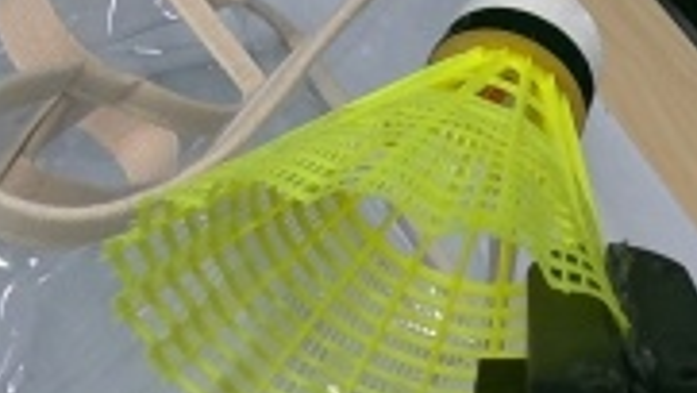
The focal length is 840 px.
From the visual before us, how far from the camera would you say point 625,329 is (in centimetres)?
8.2

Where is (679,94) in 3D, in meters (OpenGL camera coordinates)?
(0.192, 0.061, -0.466)

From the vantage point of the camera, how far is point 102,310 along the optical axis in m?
0.362

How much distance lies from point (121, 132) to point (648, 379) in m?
0.271

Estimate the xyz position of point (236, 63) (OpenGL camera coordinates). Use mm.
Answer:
(-36, 45, -303)

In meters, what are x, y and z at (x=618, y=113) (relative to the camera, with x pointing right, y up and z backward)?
(0.150, 0.047, -0.455)

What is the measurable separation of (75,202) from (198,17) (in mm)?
88

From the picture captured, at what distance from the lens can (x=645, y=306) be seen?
0.086m

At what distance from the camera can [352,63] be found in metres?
0.436

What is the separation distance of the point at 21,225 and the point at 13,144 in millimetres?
96

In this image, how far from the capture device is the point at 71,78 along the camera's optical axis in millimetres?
234

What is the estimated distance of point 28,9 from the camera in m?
0.316

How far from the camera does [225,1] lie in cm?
35.0

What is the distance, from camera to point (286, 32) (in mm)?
441

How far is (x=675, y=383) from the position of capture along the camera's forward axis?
0.229ft
